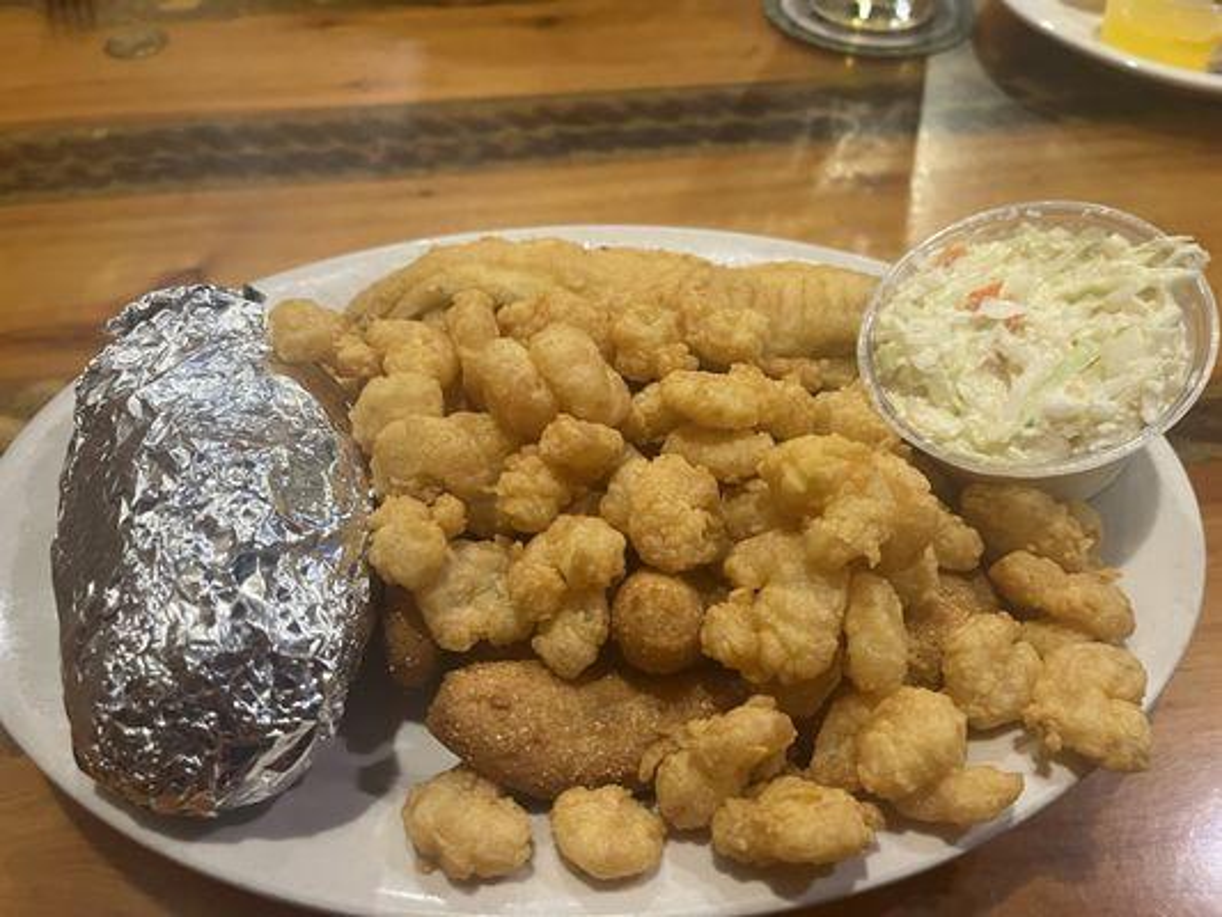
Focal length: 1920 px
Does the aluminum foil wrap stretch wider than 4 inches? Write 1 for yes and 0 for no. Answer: 0
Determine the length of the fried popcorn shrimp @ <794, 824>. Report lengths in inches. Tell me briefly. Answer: around 1.3 inches
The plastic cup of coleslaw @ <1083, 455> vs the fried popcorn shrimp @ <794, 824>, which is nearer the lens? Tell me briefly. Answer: The fried popcorn shrimp is in front.
